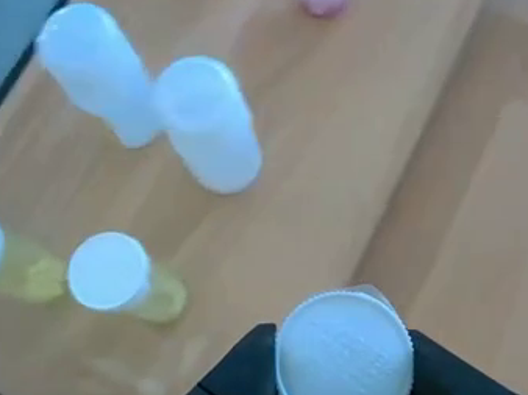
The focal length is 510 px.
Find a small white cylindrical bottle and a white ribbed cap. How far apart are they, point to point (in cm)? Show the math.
Small white cylindrical bottle: pixel (88, 56), depth ≈ 18.9 cm
White ribbed cap: pixel (110, 261), depth ≈ 17.0 cm
Offset across the image ≈ 7.9 cm
Depth offset = 18.9 - 17.0 = 1.9 cm
Straight-line distance = √(offset across the image² + depth offset²) = √(7.9² + 1.9²) = 8.1 cm
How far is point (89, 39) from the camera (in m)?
0.189
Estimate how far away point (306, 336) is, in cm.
9.7
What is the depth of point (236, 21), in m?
0.254
